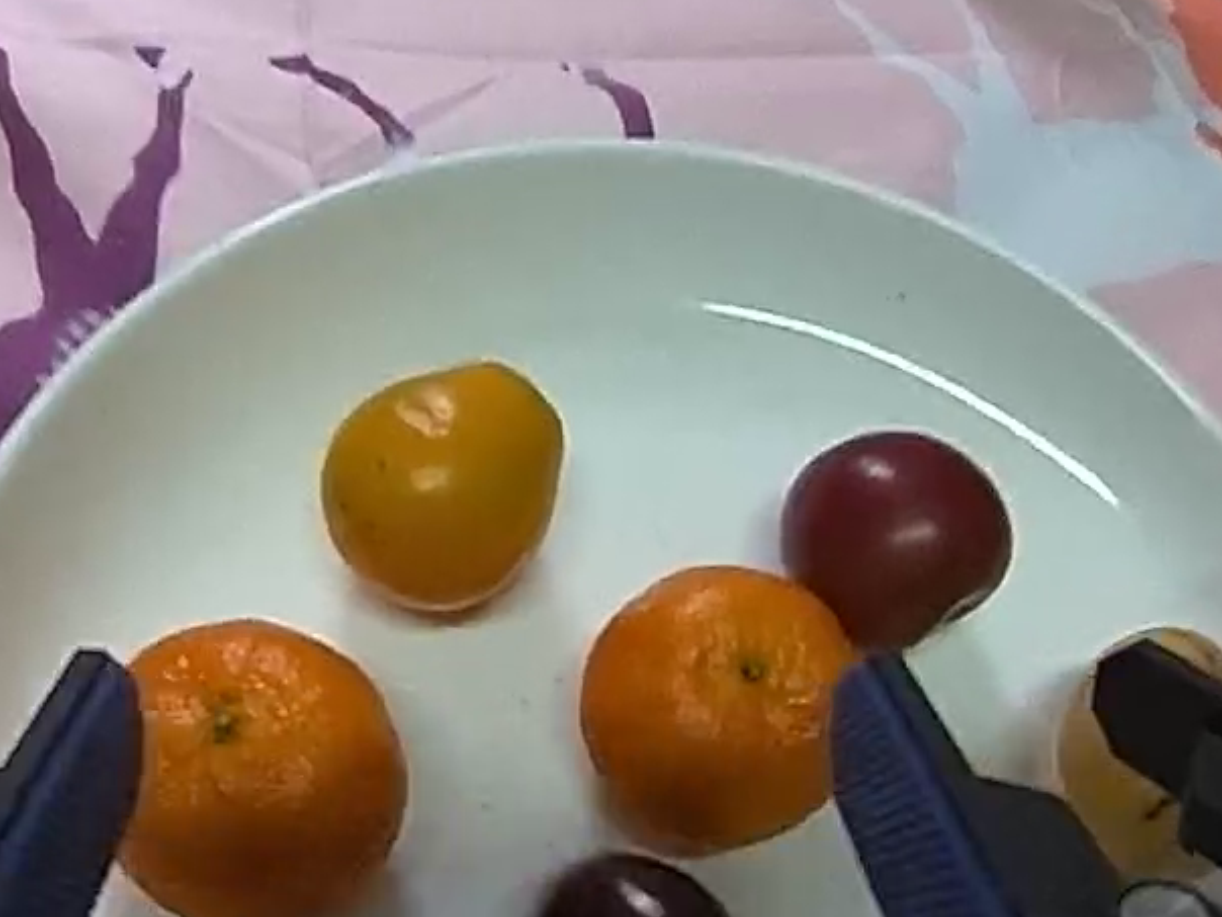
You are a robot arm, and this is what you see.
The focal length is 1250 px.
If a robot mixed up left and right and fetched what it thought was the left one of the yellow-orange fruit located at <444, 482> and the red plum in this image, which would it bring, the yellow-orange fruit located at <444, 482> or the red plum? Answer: the red plum
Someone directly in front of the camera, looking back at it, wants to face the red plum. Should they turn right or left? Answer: left
